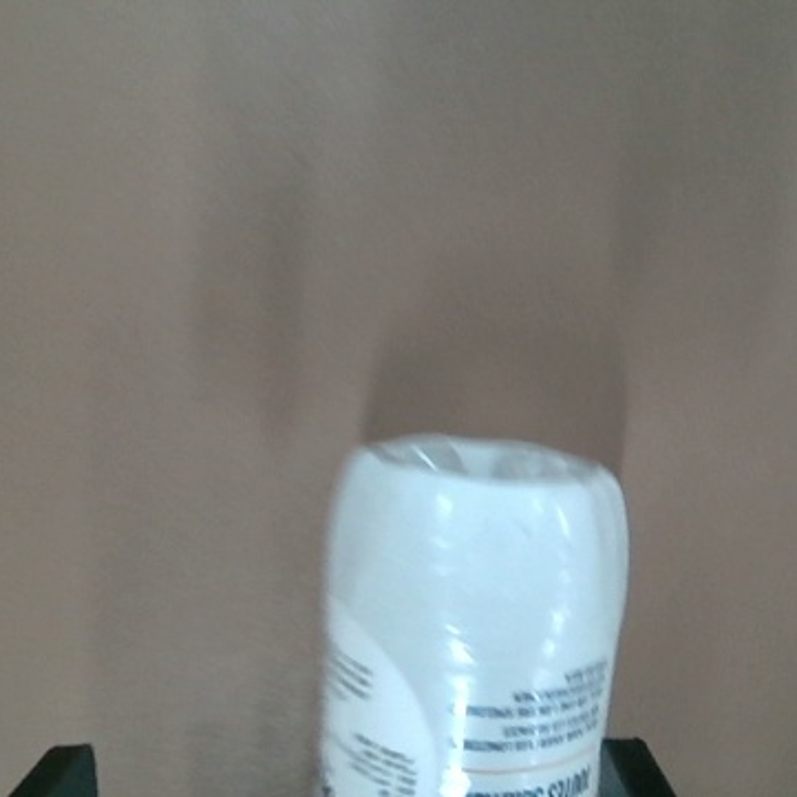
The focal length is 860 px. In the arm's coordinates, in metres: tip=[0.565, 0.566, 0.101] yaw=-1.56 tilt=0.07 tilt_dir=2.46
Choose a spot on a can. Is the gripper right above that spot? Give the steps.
Can: at (477, 643)
Spot straight below the gripper: (364, 672)
Error right in the picture ~ 0.026 m
Error up in the picture ~ 0.009 m
Picture right, in the arm's axes = (cos(yaw), sin(yaw)) = (cos(-1.56), sin(-1.56)) = (0.011, -1.000)
Picture up, in the arm's axes = (-sin(yaw), cos(yaw)) = (1.000, 0.011)
Move = error right * picture right + error up * picture up = 0.026 * (0.011, -1.000) + 0.009 * (1.000, 0.011) = (0.009, -0.026) m
Target = tip + move = (0.565, 0.566) + (0.009, -0.026) = (0.574, 0.540) m
Length of the move = sqrt(0.009**2 + (-0.026)**2) = 0.028 m
Lined up (within 0.02 m)? 0.028 >= 0.02, so no
